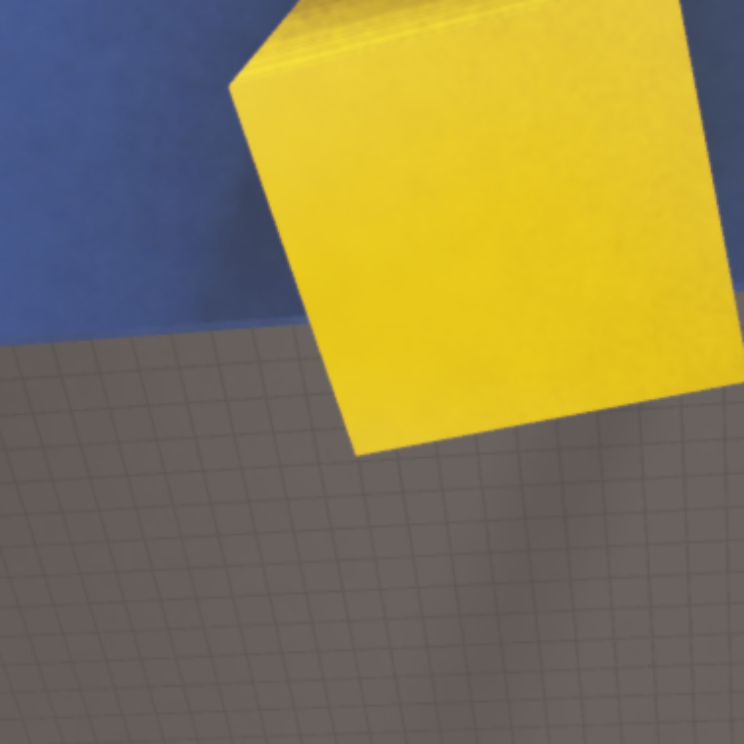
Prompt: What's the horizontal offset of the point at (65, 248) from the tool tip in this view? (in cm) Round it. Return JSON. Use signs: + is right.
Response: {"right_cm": -3}

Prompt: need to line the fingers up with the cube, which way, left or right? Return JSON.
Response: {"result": "right"}

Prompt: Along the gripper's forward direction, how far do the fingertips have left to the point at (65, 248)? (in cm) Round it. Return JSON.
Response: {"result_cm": 3}

